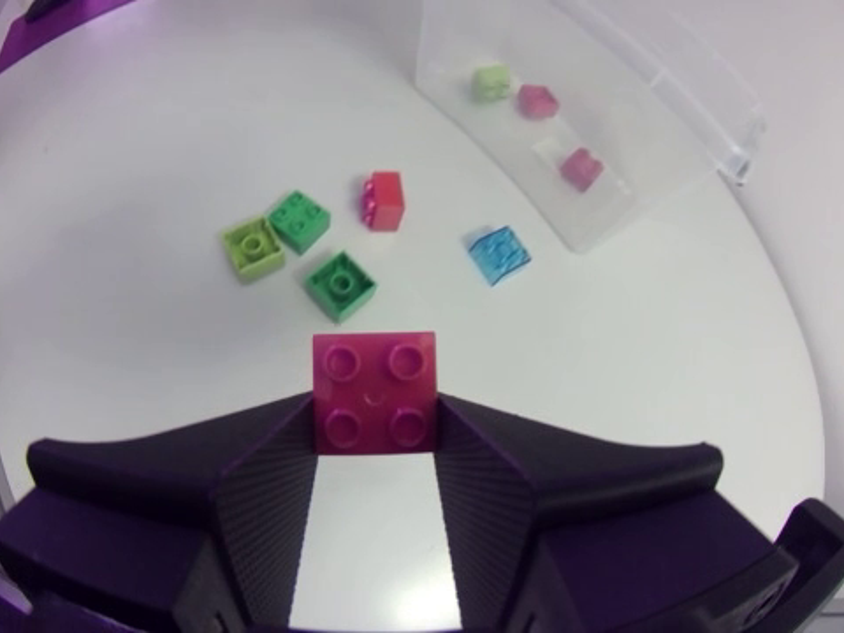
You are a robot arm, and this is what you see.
### Determine whether the magenta brick at 375,382 is narrower than 2 centimeters. Yes or no?
No.

### What is the distance between the camera and the magenta brick at 375,382 in cm? Roughly is fine.
10

